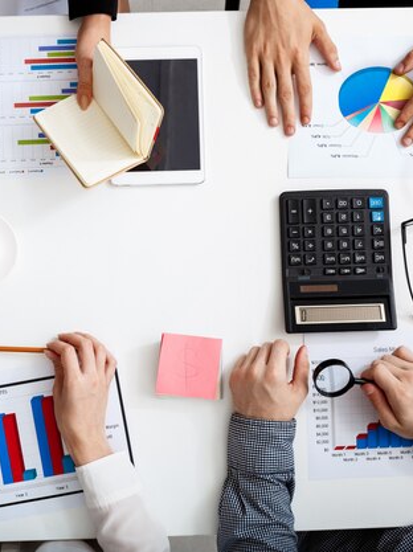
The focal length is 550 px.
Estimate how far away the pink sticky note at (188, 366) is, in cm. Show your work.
Opposite edges: (156, 367), (221, 367)
Actual size ≈ 10.7 cm
Size in pixels = 221 − 156 = 65 px
Depth = focal length × actual size / size in pixels = 550 × 10.7 / 65 = 90.5 cm
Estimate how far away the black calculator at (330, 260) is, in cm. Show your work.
Opposite edges: (335, 189), (335, 332)
Actual size ≈ 23.8 cm
Size in pixels = 332 − 189 = 143 px
Depth = focal length × actual size / size in pixels = 550 × 23.8 / 143 = 91.5 cm
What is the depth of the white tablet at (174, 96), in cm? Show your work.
Opposite edges: (157, 47), (157, 185)
Actual size ≈ 23.2 cm
Size in pixels = 185 − 47 = 138 px
Depth = focal length × actual size / size in pixels = 550 × 23.2 / 138 = 92.5 cm
